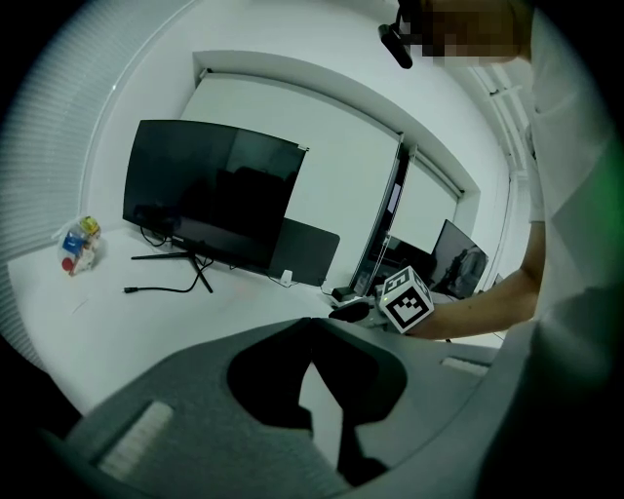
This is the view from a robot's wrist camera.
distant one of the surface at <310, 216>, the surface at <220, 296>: the surface at <310, 216>
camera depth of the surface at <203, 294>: 14 inches
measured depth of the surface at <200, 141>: 12 inches
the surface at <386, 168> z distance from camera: 30 inches
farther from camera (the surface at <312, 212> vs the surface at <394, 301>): the surface at <312, 212>
